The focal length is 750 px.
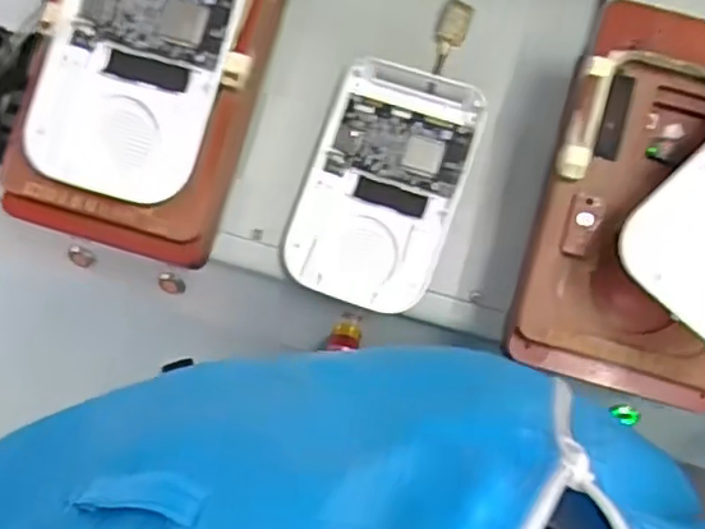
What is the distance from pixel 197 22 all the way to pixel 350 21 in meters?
0.14

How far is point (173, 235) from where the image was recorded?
434mm

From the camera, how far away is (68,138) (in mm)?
435

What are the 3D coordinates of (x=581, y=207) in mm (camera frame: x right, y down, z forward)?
(132, -33, 433)

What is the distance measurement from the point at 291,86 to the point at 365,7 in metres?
0.08

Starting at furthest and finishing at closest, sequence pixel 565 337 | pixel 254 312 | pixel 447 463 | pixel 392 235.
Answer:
1. pixel 254 312
2. pixel 392 235
3. pixel 565 337
4. pixel 447 463

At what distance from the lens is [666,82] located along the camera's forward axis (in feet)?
1.48

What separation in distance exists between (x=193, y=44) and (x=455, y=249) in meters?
0.21

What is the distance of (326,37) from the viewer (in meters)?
0.53

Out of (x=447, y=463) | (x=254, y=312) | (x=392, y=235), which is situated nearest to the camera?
(x=447, y=463)

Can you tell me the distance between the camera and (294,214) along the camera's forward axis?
0.51m

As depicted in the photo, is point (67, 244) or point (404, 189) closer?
point (404, 189)

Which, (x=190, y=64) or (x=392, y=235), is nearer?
(x=190, y=64)

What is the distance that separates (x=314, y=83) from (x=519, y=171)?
156 mm

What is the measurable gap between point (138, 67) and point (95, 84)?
27 mm

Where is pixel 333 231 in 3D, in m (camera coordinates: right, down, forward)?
(-0.013, -0.022, 0.507)

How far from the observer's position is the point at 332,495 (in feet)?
0.68

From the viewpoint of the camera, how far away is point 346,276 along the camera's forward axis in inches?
19.58

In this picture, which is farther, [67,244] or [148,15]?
[67,244]

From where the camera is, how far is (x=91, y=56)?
44.2 centimetres

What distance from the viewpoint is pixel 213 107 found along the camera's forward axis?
1.426ft

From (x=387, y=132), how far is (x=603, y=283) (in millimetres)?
177

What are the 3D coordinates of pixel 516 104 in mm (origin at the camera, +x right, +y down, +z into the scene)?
(115, -113, 527)
